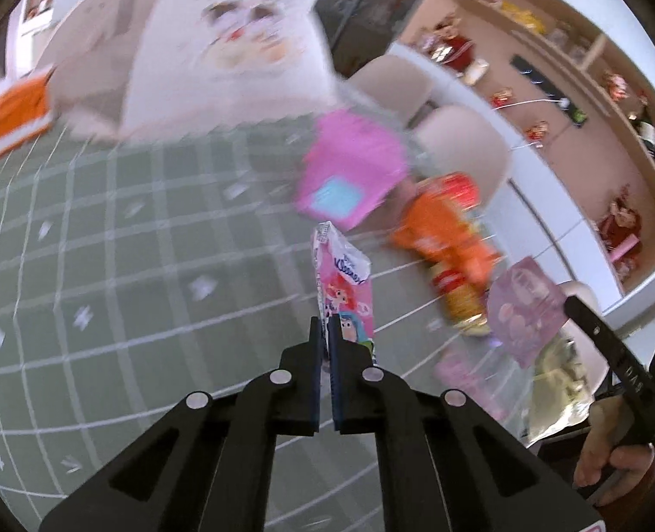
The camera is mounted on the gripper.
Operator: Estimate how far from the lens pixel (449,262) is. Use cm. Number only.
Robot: 26.9
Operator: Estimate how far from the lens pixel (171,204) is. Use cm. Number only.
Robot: 20.3
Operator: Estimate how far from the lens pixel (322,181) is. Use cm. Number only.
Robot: 22.7
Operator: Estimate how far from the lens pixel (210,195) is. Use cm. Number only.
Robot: 22.5
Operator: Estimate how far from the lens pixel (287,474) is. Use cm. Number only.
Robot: 13.5
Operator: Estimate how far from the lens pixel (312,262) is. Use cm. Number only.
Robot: 23.5
